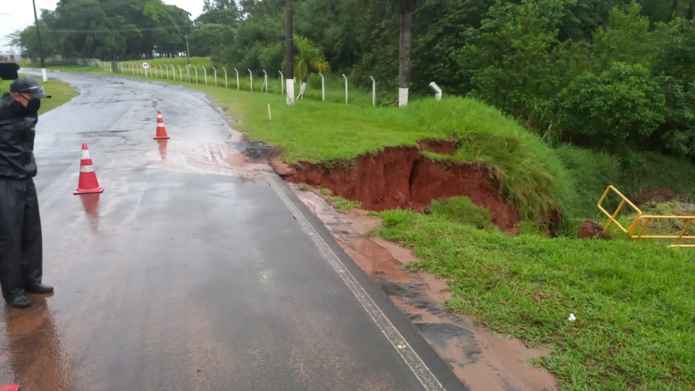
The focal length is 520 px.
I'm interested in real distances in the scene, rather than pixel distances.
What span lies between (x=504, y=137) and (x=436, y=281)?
903 cm

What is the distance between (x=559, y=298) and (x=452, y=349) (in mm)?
1320

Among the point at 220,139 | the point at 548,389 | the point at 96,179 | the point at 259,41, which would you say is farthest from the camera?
the point at 259,41

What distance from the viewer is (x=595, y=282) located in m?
4.95

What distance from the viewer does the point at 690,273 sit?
543cm

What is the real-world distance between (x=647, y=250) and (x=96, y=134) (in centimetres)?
1329

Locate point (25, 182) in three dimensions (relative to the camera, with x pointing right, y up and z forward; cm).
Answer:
(-277, 11, 444)

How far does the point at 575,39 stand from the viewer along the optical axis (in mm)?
24844

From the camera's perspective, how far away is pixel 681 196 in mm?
17531

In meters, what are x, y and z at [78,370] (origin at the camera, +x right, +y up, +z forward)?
(-1.86, -1.21, 3.57)

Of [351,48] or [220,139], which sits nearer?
[220,139]

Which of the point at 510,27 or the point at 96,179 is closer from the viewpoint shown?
the point at 96,179

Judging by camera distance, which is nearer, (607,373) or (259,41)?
(607,373)

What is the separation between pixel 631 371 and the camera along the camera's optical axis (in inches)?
139

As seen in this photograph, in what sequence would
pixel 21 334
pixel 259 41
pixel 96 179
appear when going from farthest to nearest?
pixel 259 41
pixel 96 179
pixel 21 334

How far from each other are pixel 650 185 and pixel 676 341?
1692 cm

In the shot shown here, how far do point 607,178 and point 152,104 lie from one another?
1871 centimetres

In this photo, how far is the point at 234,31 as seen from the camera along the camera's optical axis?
5103 cm

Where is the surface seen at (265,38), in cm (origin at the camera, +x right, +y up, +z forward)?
(-730, 1395, 4591)

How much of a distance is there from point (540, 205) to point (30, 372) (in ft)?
36.4

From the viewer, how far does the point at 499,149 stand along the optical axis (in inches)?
507

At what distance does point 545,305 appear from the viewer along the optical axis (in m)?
4.43

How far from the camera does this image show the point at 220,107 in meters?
21.5
